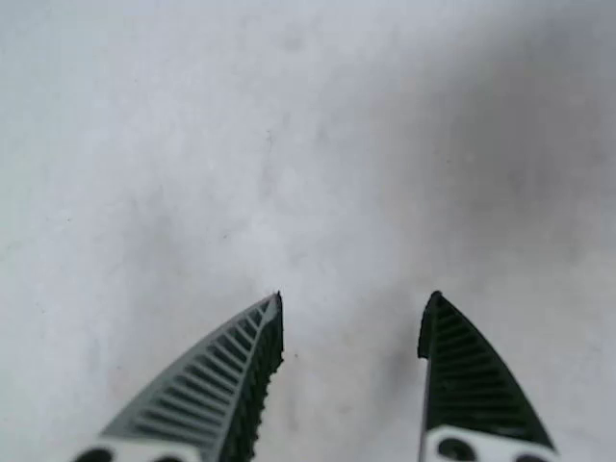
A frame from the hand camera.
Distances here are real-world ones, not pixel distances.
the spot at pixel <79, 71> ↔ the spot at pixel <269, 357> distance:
0.186 meters
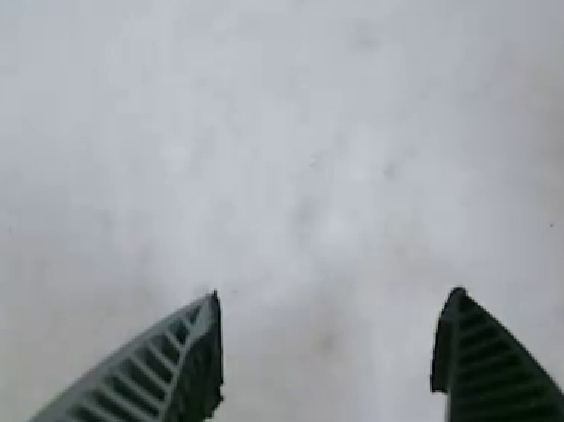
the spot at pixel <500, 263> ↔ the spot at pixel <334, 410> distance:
0.052 meters
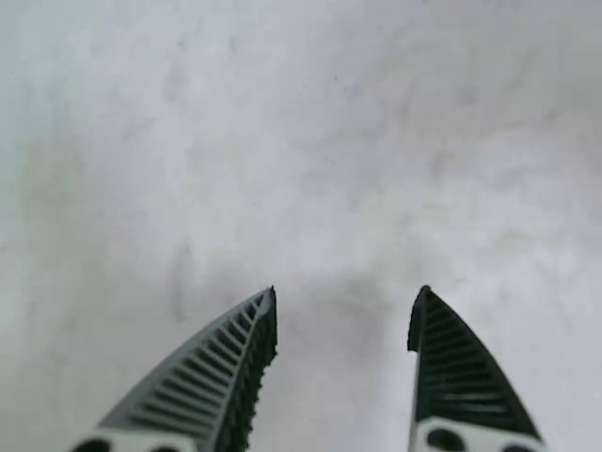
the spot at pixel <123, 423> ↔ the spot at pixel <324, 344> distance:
0.069 meters
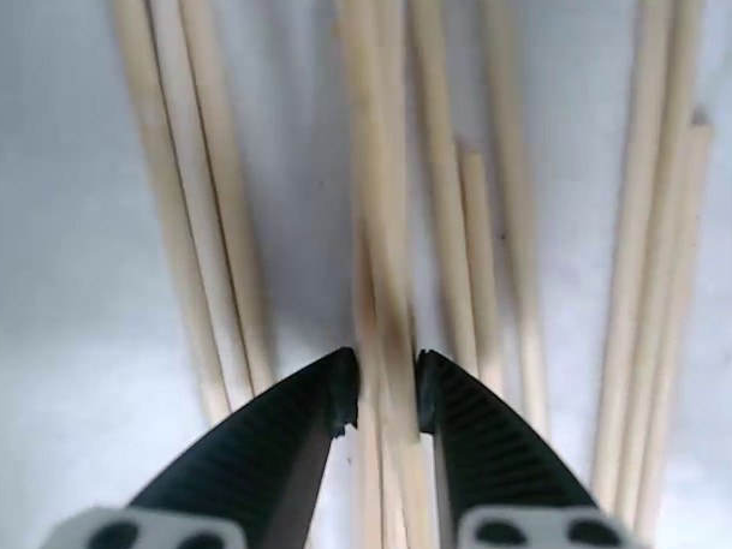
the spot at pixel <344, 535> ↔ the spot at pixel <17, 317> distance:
0.102 meters
